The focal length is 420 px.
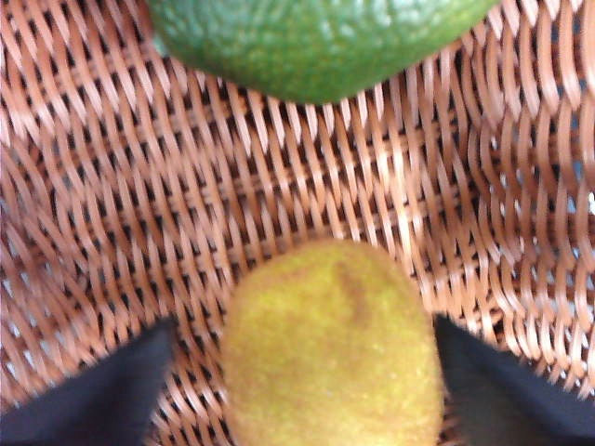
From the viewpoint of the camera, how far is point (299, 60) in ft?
0.285

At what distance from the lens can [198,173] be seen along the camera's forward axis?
0.133 meters

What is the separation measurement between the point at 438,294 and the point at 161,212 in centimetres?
9.5

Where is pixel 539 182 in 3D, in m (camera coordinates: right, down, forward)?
(0.062, -0.011, 0.111)

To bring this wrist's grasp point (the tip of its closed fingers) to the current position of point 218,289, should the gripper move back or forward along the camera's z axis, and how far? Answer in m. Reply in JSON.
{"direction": "forward", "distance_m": 0.018}

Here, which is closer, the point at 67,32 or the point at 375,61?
the point at 375,61

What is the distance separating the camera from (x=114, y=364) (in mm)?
92

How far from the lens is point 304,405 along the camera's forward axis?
0.315ft

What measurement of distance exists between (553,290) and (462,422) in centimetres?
4.8

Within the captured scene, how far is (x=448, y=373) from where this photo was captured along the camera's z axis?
0.106 meters

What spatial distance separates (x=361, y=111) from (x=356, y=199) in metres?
0.027

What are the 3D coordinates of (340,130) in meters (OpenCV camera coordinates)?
(0.011, -0.029, 0.130)

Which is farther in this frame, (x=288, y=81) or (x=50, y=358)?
(x=50, y=358)

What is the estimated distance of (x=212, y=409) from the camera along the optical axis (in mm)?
151

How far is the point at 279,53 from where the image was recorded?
0.282 ft

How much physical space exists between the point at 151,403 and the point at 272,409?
31 mm

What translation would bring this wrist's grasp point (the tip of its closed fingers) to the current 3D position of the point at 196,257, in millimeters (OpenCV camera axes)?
(-36, -18, 16)

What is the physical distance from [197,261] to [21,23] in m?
0.087

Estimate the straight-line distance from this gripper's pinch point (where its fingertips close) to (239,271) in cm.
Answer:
3.1

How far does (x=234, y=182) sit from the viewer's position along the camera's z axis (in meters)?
0.134

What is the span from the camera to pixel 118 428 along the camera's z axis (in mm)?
90

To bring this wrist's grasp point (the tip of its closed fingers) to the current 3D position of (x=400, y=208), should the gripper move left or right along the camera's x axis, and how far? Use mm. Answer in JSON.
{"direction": "right", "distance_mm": 30}

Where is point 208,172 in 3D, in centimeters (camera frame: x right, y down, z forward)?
(-3.0, -1.6, 13.3)

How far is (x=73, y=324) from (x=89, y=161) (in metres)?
0.053

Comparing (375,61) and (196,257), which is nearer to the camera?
(375,61)
